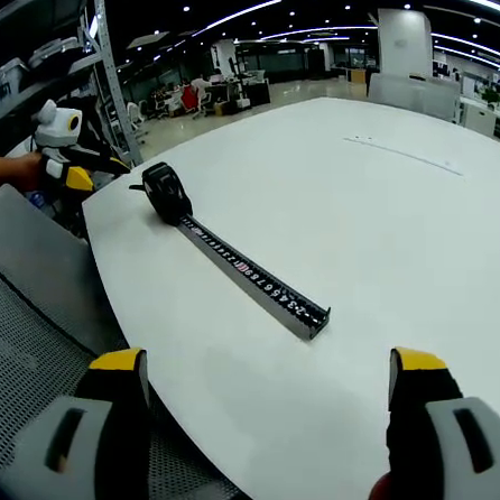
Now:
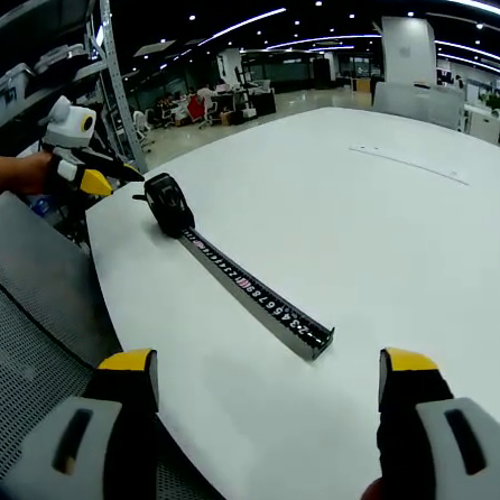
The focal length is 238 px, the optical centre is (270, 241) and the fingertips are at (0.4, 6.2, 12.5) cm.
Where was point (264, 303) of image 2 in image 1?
[262, 285]
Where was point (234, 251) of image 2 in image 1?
[232, 237]
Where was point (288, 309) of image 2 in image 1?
[286, 291]
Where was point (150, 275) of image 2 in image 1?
[149, 262]
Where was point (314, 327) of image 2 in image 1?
[311, 308]
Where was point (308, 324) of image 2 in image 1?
[305, 305]
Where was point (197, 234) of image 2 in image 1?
[195, 221]
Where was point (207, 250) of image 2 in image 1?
[206, 236]
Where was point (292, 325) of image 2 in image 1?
[289, 306]
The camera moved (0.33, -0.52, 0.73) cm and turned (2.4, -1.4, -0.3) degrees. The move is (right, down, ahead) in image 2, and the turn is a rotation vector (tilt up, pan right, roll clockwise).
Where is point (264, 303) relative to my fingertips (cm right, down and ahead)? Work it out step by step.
Same point in image 1: (262, 285)
Lens distortion: small
Without the rotation = (262, 285) rotated by (-2.4, 1.4, 0.3) degrees = (268, 295)
Parallax in y = 295 - 303 = -8 px, too small to triangulate
Depth ~ 21.2 cm
Right of the camera ~ -0.6 cm
Down from the camera ~ 5.7 cm
Offset = (right, down, depth) - fingertips = (-0.6, 5.7, 21.2) - (0.4, 6.2, 12.5) = (-1.0, -0.5, 8.7) cm
Is that point where the fingertips would close? no
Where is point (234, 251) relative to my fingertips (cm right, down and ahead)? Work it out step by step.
Same point in image 1: (232, 237)
Lens distortion: small
Without the rotation = (232, 237) rotated by (-2.4, 1.4, 0.3) degrees = (238, 247)
Parallax in x = 238 - 234 = 4 px, too small to triangulate
Depth ~ 28.9 cm
Right of the camera = (x - centre x) * depth / focal length = (234 - 270) * 28.9 / 238 = -4.4 cm
Down from the camera = (y - centre y) * depth / focal length = (251 - 241) * 28.9 / 238 = 1.2 cm
Offset = (right, down, depth) - fingertips = (-4.4, 1.2, 28.9) - (0.4, 6.2, 12.5) = (-4.8, -5.0, 16.4) cm
Is that point where the fingertips would close? no
